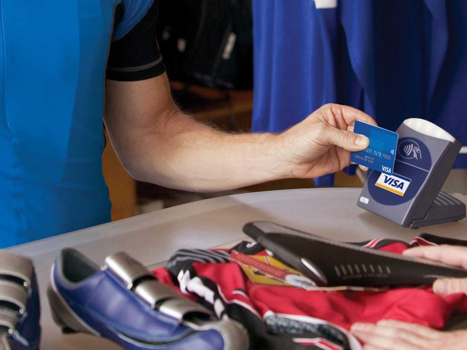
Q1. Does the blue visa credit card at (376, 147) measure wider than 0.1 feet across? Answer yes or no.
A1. yes

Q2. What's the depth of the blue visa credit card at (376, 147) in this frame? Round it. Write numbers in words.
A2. four feet

